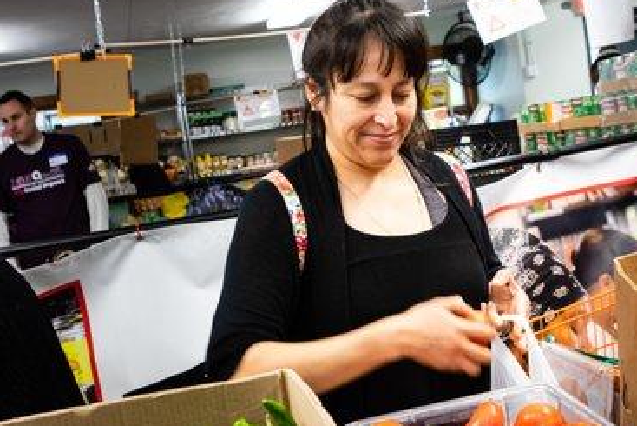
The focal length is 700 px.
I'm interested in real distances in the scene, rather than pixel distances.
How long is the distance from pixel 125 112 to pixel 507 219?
6.01 ft

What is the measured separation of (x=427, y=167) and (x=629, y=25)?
3.02m

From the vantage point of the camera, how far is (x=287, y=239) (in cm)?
131

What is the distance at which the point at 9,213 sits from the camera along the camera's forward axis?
186 inches

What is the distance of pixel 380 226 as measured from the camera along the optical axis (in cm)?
142

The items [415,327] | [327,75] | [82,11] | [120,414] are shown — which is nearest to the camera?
[120,414]

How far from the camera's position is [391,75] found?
135cm

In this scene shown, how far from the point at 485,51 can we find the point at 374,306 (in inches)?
382

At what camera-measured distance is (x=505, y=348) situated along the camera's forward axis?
1133mm

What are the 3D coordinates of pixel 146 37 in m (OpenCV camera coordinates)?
(-2.39, -2.44, 9.74)

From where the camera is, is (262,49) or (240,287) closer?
(240,287)

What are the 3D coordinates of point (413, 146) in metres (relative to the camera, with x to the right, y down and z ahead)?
(0.22, -0.16, 1.64)

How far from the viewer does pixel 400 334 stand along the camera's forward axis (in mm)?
1146

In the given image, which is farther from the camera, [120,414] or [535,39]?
[535,39]

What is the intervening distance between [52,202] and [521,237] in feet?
11.0

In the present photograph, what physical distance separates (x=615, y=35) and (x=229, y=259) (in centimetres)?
341

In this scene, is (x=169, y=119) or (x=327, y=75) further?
(x=169, y=119)

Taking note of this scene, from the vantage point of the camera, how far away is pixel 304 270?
1350 millimetres

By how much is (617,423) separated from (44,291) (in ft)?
6.04

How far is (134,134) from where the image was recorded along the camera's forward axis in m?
6.94

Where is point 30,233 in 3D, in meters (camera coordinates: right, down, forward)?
(-1.93, 0.14, 4.69)

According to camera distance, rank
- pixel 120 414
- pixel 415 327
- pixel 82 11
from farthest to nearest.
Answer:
pixel 82 11
pixel 415 327
pixel 120 414

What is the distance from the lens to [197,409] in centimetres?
95
